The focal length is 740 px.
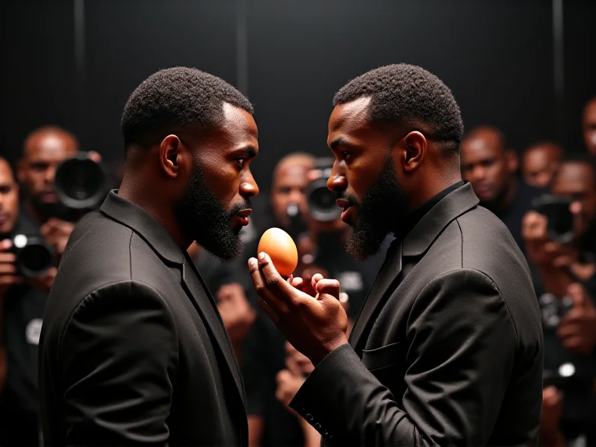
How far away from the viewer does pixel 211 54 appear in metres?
3.81

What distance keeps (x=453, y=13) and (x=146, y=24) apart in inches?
62.8

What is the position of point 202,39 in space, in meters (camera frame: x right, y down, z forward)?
(-0.50, -0.95, 3.81)

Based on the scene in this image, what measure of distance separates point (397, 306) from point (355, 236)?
268 millimetres

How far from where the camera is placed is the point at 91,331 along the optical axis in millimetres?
1165

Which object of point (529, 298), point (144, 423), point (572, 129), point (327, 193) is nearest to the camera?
point (144, 423)

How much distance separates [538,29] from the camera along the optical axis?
155 inches

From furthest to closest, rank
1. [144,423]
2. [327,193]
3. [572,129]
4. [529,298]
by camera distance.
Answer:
[572,129] → [327,193] → [529,298] → [144,423]

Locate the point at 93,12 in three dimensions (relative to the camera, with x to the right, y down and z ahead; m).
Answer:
(-1.05, -1.08, 3.77)

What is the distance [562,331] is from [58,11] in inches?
118

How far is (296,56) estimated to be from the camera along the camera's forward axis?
390cm

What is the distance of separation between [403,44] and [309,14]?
0.52 metres

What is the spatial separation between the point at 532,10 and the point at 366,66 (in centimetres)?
94

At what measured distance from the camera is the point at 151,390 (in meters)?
1.16

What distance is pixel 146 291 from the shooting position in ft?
3.93

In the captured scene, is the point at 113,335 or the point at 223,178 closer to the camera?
the point at 113,335

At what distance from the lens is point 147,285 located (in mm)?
1210

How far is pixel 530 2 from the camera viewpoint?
3.90 m

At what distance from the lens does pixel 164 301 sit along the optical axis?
122cm

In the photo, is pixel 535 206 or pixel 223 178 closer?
pixel 223 178

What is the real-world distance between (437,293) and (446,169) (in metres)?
0.34

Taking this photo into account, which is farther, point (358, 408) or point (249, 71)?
point (249, 71)

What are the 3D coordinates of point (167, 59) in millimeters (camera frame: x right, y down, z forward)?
(-669, -841, 3765)
